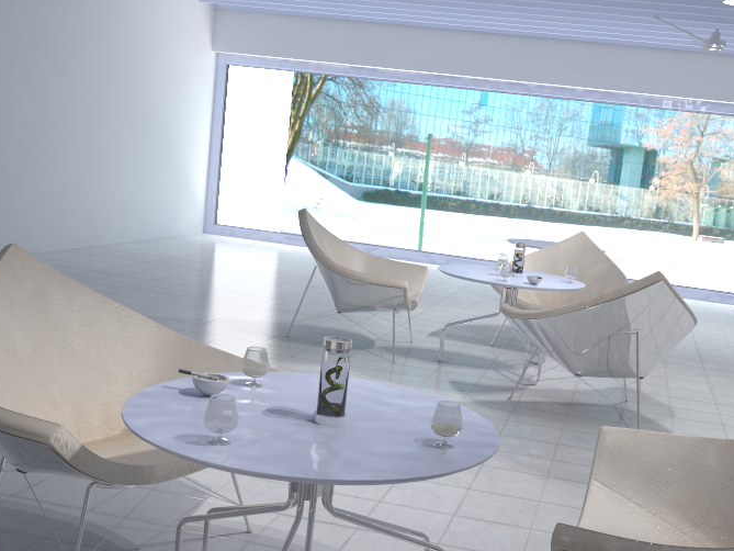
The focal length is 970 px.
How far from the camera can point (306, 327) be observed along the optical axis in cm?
611

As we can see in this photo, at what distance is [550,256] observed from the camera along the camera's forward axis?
6499 mm

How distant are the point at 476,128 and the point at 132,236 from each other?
4.47 metres

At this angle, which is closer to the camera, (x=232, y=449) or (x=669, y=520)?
(x=232, y=449)

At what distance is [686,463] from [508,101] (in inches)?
382

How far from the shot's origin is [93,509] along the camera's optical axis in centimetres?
290

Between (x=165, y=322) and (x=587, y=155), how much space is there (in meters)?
7.11

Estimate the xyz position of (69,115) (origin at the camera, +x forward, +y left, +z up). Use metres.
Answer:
(8.44, 2.48, 1.33)

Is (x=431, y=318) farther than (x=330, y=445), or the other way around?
(x=431, y=318)

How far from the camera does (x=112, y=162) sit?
919 centimetres

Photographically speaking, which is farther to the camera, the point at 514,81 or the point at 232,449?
the point at 514,81

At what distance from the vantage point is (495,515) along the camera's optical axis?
3.14 metres

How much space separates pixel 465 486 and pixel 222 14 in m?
8.41

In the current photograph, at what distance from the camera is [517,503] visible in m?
3.28

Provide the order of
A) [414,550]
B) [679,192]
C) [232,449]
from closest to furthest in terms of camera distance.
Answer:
1. [232,449]
2. [414,550]
3. [679,192]

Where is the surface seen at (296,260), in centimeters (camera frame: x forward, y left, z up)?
(955, 68, 14)

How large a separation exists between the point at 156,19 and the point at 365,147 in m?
3.46

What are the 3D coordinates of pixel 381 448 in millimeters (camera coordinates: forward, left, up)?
(1977, -29, -353)

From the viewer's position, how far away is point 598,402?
4.87 meters

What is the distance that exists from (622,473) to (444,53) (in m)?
8.19

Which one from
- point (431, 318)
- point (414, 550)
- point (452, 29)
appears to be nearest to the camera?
point (414, 550)

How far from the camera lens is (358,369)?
5.09 metres

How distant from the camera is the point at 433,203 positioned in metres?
12.1
